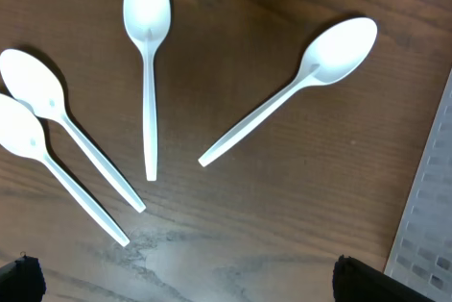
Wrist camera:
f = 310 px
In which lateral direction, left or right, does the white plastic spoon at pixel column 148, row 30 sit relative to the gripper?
left
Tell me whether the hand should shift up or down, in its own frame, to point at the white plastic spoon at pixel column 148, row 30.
up
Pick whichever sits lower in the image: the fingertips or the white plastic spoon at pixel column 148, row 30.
the fingertips
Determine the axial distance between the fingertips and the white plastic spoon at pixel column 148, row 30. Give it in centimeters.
19.7
